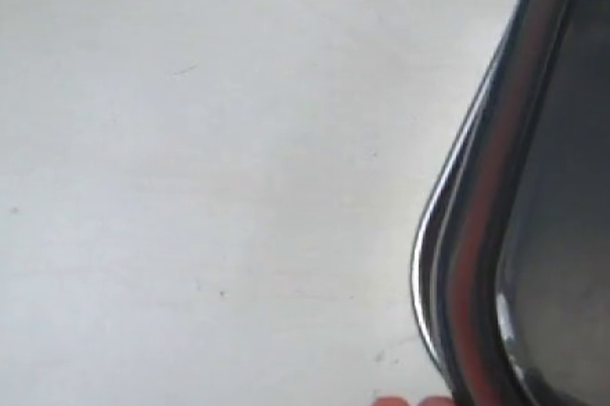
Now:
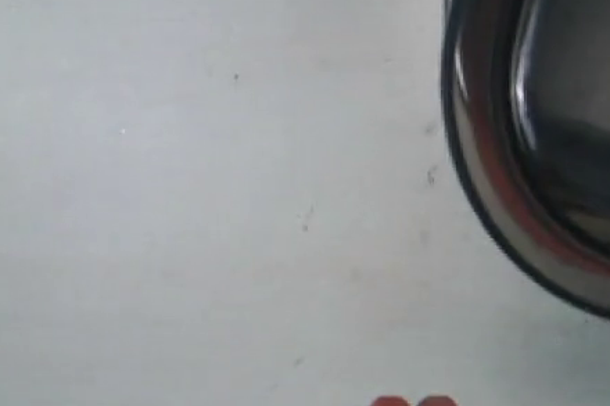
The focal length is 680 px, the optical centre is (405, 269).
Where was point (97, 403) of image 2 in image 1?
out of view
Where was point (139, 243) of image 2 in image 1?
out of view
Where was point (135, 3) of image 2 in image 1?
[150, 224]
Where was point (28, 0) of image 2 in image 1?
[59, 208]
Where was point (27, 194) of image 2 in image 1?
out of view
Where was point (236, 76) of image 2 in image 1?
[221, 292]
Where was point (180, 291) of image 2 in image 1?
out of view
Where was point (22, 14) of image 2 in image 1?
[50, 218]
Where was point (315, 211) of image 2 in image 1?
out of view
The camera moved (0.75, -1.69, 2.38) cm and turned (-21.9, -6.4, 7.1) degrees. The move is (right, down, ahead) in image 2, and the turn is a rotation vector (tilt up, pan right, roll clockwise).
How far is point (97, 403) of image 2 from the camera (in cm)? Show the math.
In image 1: out of view, so can't triangulate
Depth by eye ≈ 20.3 cm
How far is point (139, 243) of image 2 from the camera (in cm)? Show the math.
In image 1: out of view, so can't triangulate
Depth by eye ≈ 19.2 cm
